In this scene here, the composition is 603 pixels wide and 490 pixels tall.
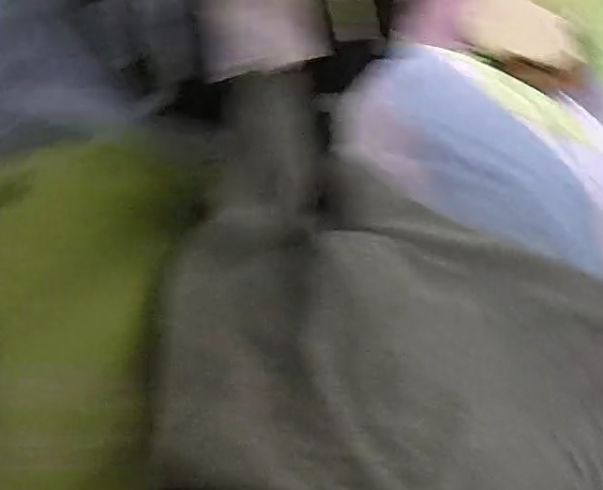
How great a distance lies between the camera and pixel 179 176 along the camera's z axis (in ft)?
0.645

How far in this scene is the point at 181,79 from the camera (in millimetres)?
192

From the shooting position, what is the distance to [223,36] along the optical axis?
0.183m

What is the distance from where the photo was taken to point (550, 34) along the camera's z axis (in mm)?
572

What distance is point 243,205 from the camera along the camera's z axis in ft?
0.639

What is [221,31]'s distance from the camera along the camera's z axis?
0.182 metres

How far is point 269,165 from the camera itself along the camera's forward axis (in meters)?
0.195

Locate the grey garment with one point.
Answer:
(412, 388)

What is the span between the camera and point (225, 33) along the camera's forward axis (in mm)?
182
